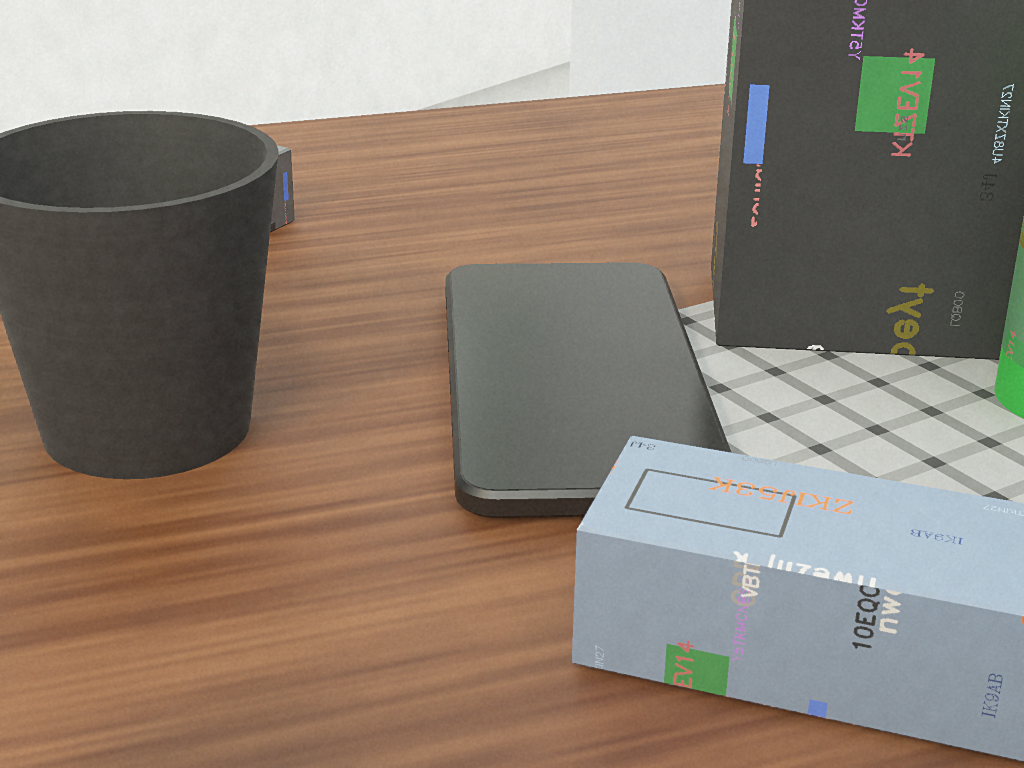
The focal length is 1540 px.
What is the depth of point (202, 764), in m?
0.311
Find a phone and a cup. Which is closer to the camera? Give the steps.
Phone: at (564, 381), depth ≈ 44.6 cm
Cup: at (136, 284), depth ≈ 37.7 cm
Compare the depths: 37.7 < 44.6
Closer to the camera: cup
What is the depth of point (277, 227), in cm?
57.5
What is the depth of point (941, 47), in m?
0.439
